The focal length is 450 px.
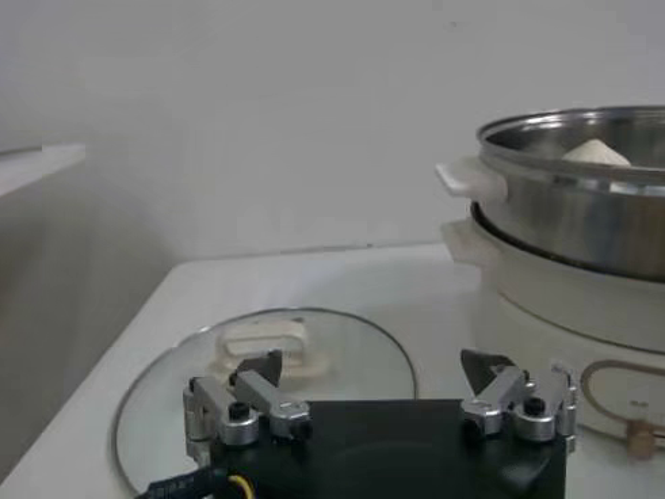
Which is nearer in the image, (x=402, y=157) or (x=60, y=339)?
(x=402, y=157)

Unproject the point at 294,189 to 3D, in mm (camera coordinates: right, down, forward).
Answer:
(-59, -94, 707)

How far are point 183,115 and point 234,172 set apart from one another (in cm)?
10.9

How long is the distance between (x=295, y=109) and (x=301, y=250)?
0.224m

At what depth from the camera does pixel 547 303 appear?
1.118 ft

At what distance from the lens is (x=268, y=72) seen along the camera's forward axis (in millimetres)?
640

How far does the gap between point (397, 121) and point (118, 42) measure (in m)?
0.405

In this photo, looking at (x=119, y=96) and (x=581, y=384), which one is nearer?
(x=581, y=384)

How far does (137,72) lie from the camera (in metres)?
0.641

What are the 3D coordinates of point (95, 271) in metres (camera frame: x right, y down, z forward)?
(-0.398, 0.038, 0.760)

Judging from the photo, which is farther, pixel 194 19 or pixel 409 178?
pixel 409 178

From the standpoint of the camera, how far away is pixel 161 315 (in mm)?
597

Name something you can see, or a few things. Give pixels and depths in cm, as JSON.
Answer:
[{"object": "steamer", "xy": [630, 204], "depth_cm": 27.4}, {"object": "cover", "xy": [267, 330], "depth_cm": 42.1}]

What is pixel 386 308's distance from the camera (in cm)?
56.5

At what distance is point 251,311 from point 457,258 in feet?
0.987

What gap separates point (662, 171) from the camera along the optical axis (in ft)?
0.857

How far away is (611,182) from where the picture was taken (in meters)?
0.278

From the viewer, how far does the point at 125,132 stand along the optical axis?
26.51 inches
